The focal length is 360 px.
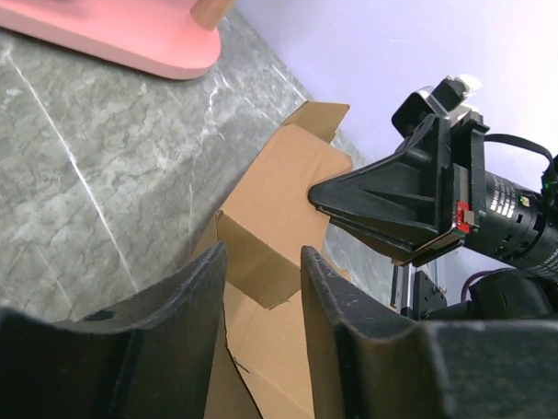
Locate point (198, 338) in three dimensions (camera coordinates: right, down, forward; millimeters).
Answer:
(-22, 35, 98)

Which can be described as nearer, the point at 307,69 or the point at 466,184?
the point at 466,184

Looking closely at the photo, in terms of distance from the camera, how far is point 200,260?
12.1 centimetres

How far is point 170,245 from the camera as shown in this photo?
261mm

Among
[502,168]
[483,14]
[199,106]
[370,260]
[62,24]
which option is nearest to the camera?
[62,24]

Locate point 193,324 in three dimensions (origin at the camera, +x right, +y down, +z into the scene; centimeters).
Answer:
(-2.2, 3.0, 9.3)

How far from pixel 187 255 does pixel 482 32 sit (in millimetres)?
506

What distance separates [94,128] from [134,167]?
1.55 inches

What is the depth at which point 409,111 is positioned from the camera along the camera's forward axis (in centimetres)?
31.3

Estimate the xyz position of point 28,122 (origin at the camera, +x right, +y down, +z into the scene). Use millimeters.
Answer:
(-162, -56, 230)

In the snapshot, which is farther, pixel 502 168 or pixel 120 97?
pixel 502 168

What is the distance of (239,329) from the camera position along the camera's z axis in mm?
266

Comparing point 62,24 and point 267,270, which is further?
point 62,24

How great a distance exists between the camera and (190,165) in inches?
12.36

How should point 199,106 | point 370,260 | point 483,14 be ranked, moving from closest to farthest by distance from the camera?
point 199,106 → point 370,260 → point 483,14

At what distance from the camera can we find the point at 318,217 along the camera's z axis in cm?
21.8

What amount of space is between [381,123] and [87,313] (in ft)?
1.754

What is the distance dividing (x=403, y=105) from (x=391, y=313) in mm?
273

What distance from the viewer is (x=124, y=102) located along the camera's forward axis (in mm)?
295

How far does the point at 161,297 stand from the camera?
8.8 centimetres

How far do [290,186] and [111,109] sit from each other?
16.7cm

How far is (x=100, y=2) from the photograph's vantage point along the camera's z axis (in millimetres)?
290

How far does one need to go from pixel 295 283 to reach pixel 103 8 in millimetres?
269
